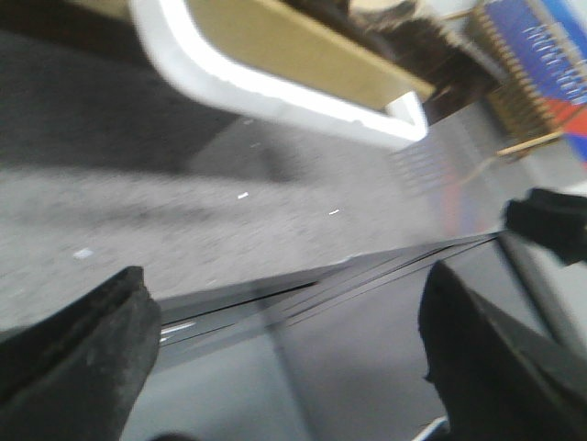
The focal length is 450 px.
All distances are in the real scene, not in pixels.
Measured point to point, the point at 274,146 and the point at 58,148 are 7.5 in apart.
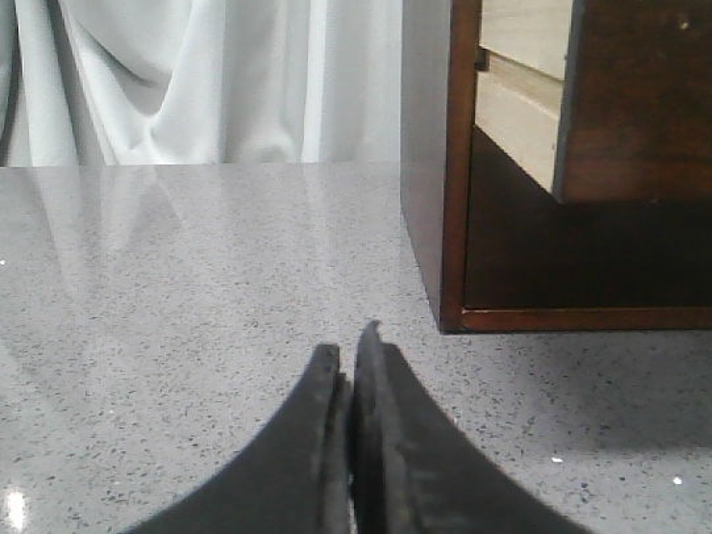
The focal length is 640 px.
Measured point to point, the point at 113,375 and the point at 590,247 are 9.8 in apart.
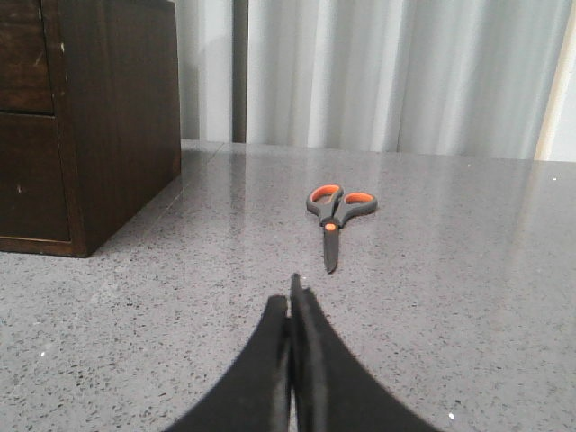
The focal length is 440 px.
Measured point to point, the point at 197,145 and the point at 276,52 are 8.0 in apart.
